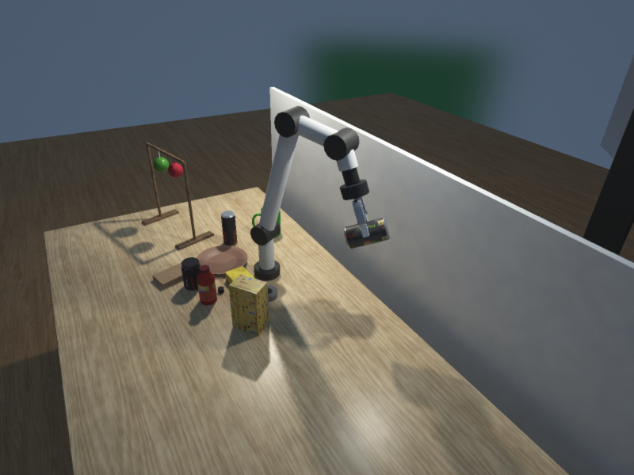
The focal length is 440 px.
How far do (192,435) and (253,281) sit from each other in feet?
1.416

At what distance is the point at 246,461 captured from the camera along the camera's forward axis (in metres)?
0.990

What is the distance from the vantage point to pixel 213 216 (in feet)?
6.381

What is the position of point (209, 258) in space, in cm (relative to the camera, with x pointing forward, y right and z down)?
(166.0, -40.1, 7.9)

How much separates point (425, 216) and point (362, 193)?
0.744 feet

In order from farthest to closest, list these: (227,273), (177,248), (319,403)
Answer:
(177,248) → (227,273) → (319,403)

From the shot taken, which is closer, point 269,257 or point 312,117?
point 269,257

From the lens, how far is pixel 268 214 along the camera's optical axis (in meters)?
1.424

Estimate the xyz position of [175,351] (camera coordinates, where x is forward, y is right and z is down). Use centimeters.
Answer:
(126.3, -40.2, 32.6)

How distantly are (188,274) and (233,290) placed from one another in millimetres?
262

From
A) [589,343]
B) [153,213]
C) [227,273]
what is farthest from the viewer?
[153,213]

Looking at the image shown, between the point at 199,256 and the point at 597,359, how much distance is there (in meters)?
1.264

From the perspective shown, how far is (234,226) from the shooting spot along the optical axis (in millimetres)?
1712

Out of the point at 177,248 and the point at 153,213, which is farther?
the point at 153,213

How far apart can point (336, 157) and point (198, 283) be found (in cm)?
59.7

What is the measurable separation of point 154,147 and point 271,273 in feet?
2.230

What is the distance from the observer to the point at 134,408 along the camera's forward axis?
3.610ft

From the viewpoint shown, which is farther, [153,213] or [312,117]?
[153,213]

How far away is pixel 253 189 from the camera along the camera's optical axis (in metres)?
2.188

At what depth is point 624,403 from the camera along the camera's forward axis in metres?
0.922

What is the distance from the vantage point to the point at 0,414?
1.974 m

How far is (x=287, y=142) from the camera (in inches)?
49.64

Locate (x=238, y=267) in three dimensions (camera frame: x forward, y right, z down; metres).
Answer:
(1.556, -0.274, 0.107)
